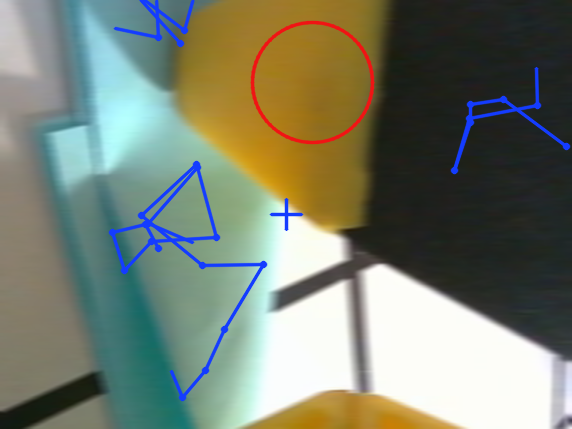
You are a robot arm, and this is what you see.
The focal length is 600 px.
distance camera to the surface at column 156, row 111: 0.091 m
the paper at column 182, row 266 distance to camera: 0.098 m
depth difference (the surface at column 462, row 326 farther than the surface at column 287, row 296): 0.043 m
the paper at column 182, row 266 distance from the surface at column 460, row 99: 0.055 m
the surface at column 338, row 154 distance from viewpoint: 0.067 m
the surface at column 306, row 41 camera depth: 0.068 m
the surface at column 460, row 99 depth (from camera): 0.060 m
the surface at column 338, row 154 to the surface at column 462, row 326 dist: 0.106 m
